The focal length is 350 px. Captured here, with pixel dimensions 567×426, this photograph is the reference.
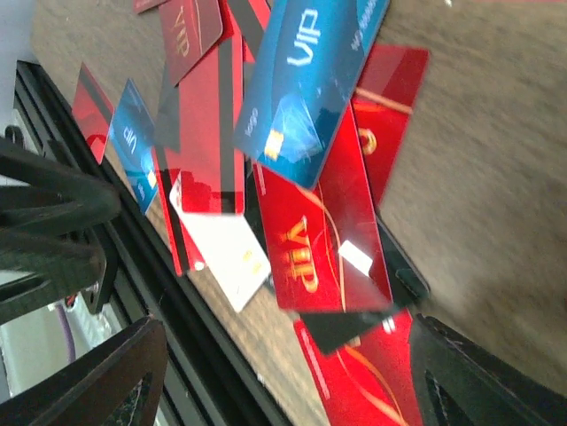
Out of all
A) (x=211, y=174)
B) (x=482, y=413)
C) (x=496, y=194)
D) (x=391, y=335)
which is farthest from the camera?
(x=211, y=174)

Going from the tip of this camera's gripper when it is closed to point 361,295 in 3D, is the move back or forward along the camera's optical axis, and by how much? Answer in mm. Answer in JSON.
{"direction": "forward", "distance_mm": 31}

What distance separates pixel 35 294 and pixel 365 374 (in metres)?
0.120

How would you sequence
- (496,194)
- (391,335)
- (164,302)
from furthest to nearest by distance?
(164,302), (391,335), (496,194)

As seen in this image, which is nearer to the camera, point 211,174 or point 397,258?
point 397,258

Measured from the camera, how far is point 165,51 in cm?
21.2

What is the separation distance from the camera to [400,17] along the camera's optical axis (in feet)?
0.369

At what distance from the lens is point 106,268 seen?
10.71 inches

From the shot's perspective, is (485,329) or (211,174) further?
(211,174)

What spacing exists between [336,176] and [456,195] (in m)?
0.043

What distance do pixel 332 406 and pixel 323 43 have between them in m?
0.142

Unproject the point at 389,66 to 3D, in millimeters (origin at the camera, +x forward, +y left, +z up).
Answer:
(116, -36, 49)

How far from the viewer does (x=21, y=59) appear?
0.483 m

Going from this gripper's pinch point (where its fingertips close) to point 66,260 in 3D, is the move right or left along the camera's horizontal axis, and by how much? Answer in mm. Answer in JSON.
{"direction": "left", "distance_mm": 73}

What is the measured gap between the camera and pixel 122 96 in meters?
0.254

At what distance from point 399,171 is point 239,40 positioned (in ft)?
0.334

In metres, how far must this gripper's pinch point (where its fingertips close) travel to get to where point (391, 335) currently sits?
0.045

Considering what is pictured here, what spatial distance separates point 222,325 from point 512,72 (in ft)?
0.559

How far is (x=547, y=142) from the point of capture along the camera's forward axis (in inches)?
3.48

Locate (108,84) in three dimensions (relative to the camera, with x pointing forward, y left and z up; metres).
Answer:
(0.270, 0.137, 0.101)

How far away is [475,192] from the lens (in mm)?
100

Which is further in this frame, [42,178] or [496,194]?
[42,178]

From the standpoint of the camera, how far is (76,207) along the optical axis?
0.487 feet

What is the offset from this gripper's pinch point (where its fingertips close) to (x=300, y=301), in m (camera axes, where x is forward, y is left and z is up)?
(0.050, -0.006, -0.003)

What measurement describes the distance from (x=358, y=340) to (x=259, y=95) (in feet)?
0.363

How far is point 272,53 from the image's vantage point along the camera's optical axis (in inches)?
5.86

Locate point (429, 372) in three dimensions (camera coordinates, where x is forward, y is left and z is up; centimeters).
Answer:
(8.6, -3.7, -4.0)
